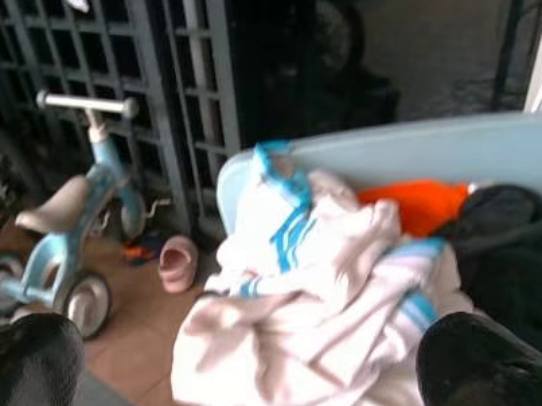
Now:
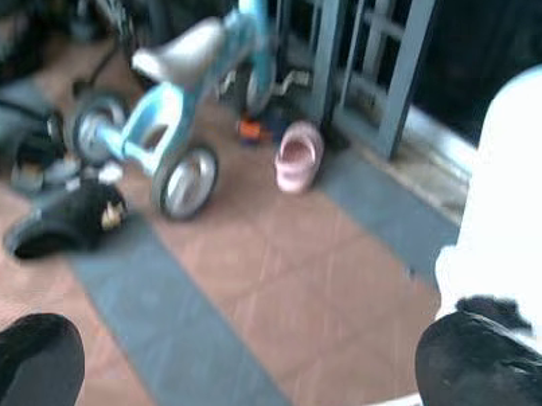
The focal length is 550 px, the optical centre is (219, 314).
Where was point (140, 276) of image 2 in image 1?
hidden
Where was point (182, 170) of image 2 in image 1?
[77, 297]
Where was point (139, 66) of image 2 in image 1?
[22, 223]
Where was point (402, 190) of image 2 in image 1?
hidden
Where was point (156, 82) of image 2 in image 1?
[43, 233]
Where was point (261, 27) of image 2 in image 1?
[118, 171]
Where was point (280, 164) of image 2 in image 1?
[163, 273]
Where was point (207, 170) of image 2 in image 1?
[100, 291]
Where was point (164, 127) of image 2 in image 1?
[56, 267]
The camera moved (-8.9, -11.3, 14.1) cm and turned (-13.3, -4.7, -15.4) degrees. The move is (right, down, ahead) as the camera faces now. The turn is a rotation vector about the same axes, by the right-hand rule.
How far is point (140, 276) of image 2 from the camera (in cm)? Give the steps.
Match in image 1: hidden, so can't triangulate
Estimated depth ≈ 108.3 cm
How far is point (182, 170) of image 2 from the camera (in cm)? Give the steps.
Match in image 1: (77, 297)
Lens distortion: small
With the camera's turn undone = (77, 297) rotated by (13.3, 4.7, 15.4) degrees = (146, 136)
Shift in x = 146 - 182 = -36 px
Pixels from centre = 146 - 219 = -73 px
Depth = (focal length × move right - pixels from centre × move ahead) / shift = (550 × (-8.9) - (-73) × 14.1) / (-36) = (-4895 - (-1029.3)) / (-36) = -3865.7 / (-36) = 107.4 cm
